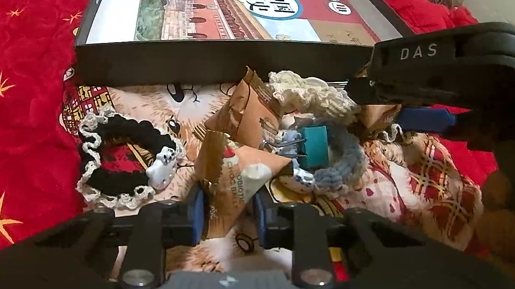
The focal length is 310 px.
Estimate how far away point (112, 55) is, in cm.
20.3
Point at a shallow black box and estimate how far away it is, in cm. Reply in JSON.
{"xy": [215, 61], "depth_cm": 22.4}
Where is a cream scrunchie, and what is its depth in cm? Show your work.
Position in the image: (314, 92)
Opposite edges: (270, 88), (359, 107)
Apparent span = √((359 − 270)² + (107 − 88)²) = 91 px
Physical span ≈ 6.3 cm
Distance from the camera = focal length × physical span / apparent span = 310 × 6.3 / 91 = 21.5 cm
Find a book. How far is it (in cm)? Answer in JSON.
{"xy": [233, 11], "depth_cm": 31.1}
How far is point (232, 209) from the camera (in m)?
0.14
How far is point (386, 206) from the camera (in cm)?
17.7
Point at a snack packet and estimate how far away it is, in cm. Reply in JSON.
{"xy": [233, 179], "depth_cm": 13.1}
